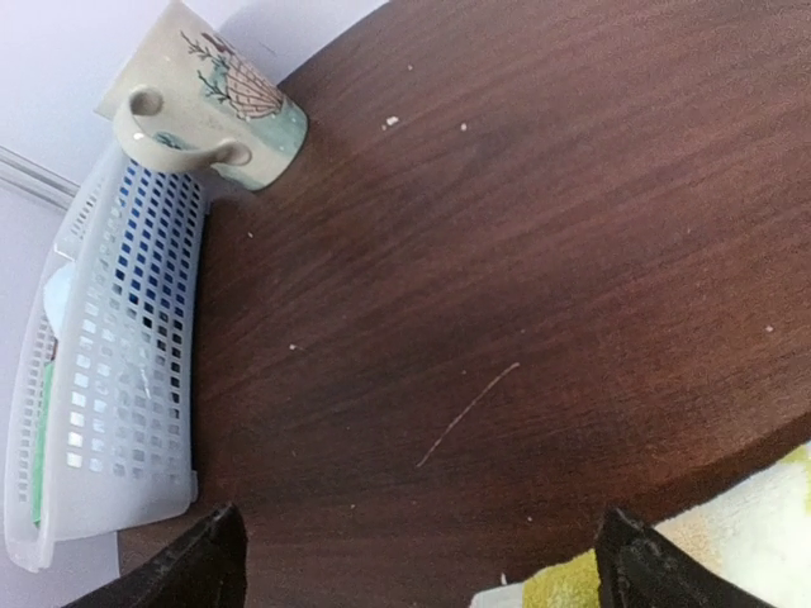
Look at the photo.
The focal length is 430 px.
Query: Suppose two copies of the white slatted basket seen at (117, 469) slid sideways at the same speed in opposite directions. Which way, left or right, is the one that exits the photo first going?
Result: left
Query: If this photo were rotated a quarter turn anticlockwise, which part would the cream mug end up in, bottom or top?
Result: bottom
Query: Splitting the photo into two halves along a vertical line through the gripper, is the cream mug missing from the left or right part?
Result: right
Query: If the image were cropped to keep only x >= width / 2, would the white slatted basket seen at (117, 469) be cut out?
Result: yes
